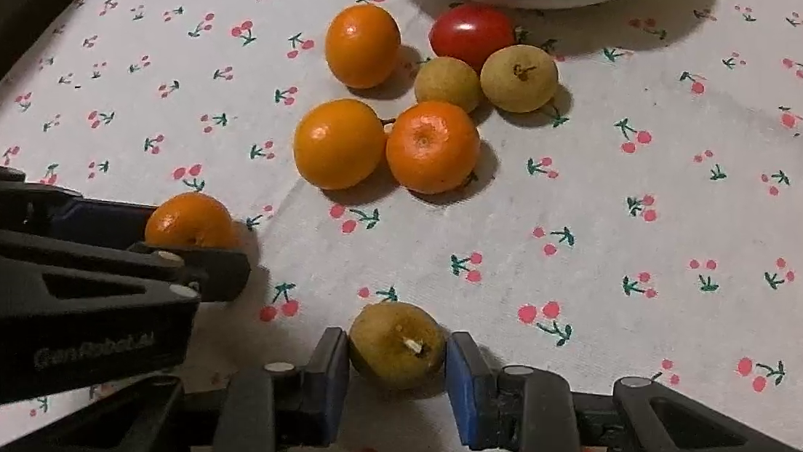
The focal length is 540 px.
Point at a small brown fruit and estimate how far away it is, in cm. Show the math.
Position in the image: (520, 78)
Edges: (519, 44), (519, 113)
Size in pixels = 113 − 44 = 69 px
Actual size ≈ 2.7 cm
Depth = focal length × actual size / size in pixels = 540 × 2.7 / 69 = 21.1 cm
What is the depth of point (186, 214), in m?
0.185
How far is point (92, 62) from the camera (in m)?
0.282
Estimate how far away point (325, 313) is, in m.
0.190
